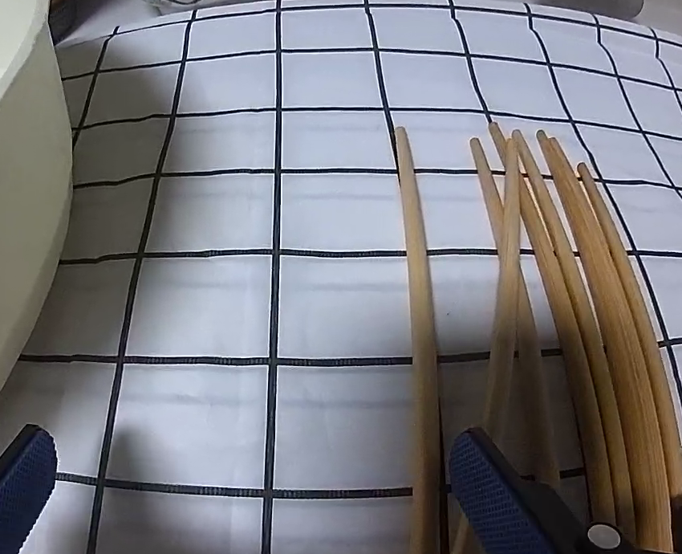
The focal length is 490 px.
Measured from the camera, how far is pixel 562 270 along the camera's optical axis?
0.540ft

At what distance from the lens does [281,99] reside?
0.210 meters

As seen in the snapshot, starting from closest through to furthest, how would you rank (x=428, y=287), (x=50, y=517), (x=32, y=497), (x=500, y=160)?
1. (x=32, y=497)
2. (x=50, y=517)
3. (x=428, y=287)
4. (x=500, y=160)

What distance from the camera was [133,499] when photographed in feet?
0.380

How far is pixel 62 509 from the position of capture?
0.364ft

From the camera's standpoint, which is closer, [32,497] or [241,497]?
[32,497]

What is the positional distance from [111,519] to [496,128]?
20.6 centimetres

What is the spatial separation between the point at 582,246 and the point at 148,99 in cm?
19.7

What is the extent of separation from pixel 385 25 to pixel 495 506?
0.737 ft

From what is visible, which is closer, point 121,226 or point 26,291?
point 26,291

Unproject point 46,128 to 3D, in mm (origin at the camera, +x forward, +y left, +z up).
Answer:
(120, 84, 45)

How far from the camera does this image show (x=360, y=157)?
19.1cm

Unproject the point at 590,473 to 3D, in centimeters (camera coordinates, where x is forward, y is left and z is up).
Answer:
(12.5, -7.6, -5.6)

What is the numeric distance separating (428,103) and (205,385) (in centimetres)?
15.6

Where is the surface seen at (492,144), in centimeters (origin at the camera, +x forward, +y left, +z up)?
(20.1, -6.6, 5.6)

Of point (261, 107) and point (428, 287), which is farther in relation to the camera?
point (261, 107)

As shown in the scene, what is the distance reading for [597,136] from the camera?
212mm

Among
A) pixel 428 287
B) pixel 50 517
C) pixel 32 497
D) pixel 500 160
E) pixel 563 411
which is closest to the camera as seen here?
pixel 32 497

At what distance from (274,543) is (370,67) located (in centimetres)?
20.1

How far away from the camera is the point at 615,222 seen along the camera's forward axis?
18.2 centimetres

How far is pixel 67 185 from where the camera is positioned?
0.496ft

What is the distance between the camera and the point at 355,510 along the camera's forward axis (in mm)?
120

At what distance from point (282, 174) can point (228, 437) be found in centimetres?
10.1
